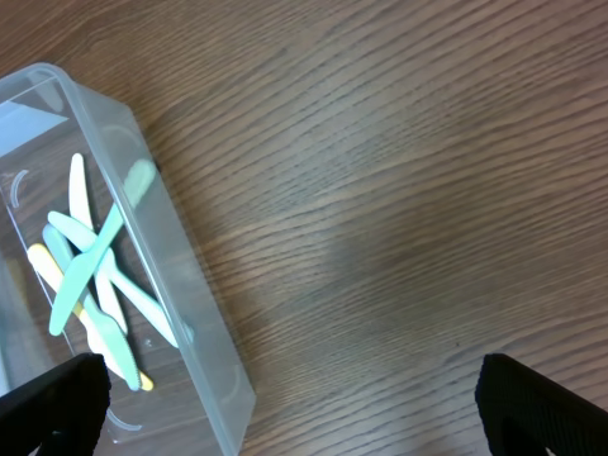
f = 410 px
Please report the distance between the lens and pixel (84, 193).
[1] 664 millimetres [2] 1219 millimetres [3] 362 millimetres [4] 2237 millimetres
[3] 362 millimetres

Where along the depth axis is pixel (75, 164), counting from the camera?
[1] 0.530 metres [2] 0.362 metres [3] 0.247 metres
[2] 0.362 metres

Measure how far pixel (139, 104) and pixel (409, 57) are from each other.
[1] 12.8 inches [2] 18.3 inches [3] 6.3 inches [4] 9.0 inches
[4] 9.0 inches

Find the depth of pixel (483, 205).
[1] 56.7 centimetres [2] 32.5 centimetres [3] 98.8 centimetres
[2] 32.5 centimetres

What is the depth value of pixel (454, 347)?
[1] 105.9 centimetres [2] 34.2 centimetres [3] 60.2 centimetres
[2] 34.2 centimetres

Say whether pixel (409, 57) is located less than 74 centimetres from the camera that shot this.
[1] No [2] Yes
[2] Yes

